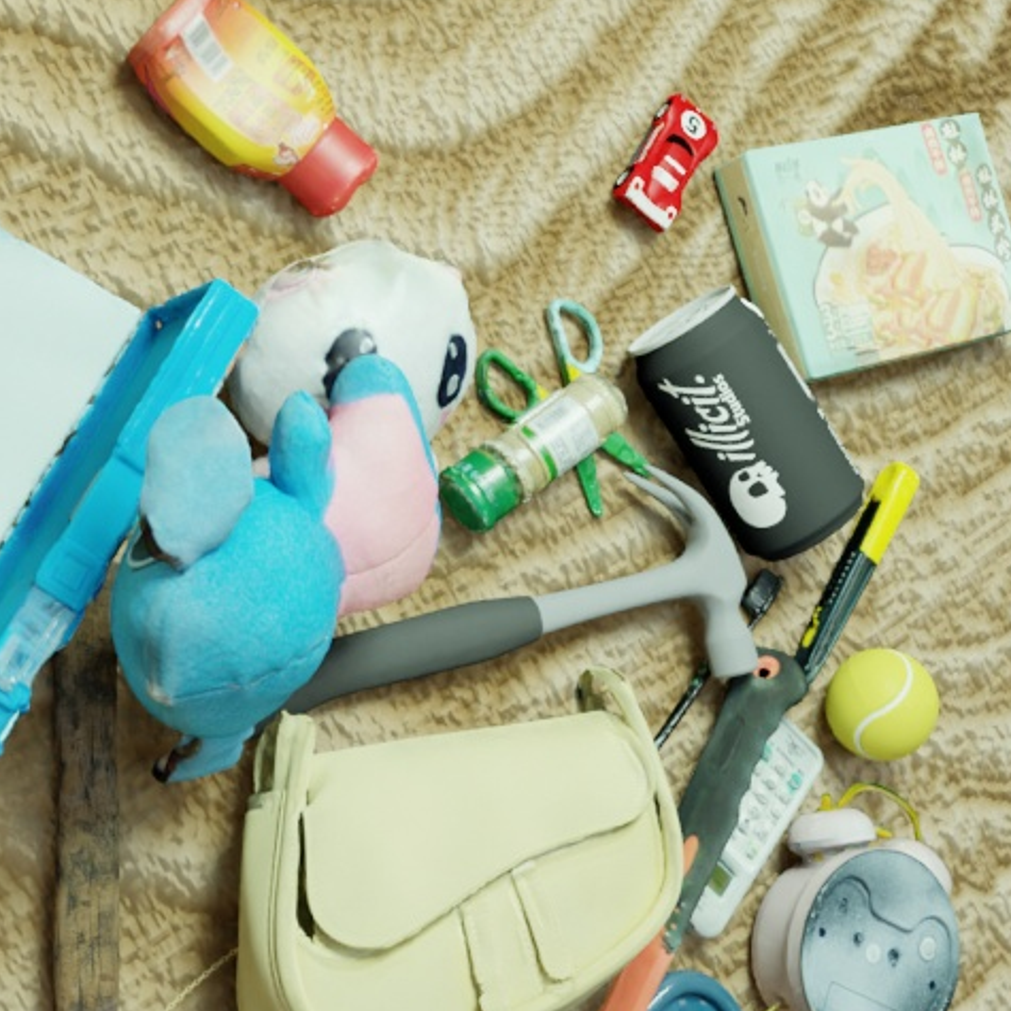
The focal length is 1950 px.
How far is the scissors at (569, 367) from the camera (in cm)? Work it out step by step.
Opposite edges: (475, 373), (605, 507)
Physical size across the line of sight ~ 10.5 cm
Size in pixels = sqrt((605 - 475)**2 + (507 - 373)**2) = 187 px
Distance = focal length * physical size / size in pixels = 1950 * 10.5 / 187 = 109.5 cm
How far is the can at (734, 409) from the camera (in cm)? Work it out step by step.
Opposite edges: (676, 310), (818, 544)
Physical size across the line of sight ~ 15.6 cm
Size in pixels = sqrt((818 - 676)**2 + (544 - 310)**2) = 274 px
Distance = focal length * physical size / size in pixels = 1950 * 15.6 / 274 = 111.0 cm
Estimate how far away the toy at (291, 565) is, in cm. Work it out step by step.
Opposite edges: (197, 398), (197, 780)
Physical size across the line of sight ~ 17.4 cm
Size in pixels = 780 - 398 = 382 px
Distance = focal length * physical size / size in pixels = 1950 * 17.4 / 382 = 88.8 cm
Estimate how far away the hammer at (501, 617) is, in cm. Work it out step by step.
Opposite edges: (286, 703), (760, 665)
Physical size across the line of sight ~ 25.3 cm
Size in pixels = sqrt((760 - 286)**2 + (703 - 665)**2) = 476 px
Distance = focal length * physical size / size in pixels = 1950 * 25.3 / 476 = 103.6 cm
